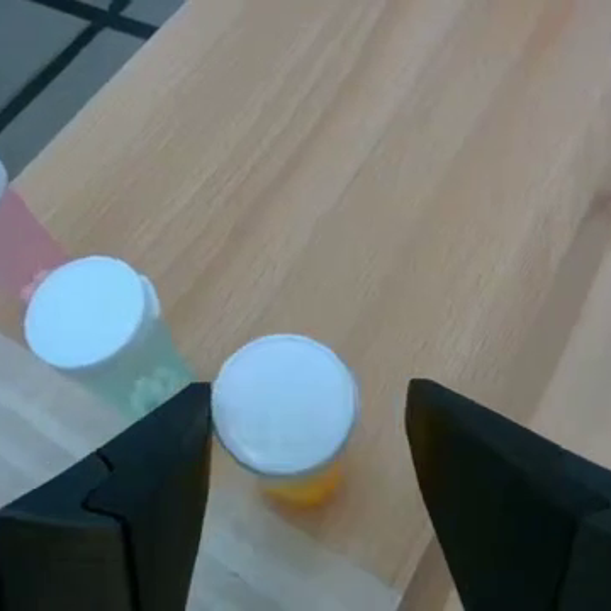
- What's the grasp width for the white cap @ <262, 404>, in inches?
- 1.0 in
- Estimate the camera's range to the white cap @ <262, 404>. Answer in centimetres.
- 9.6 cm
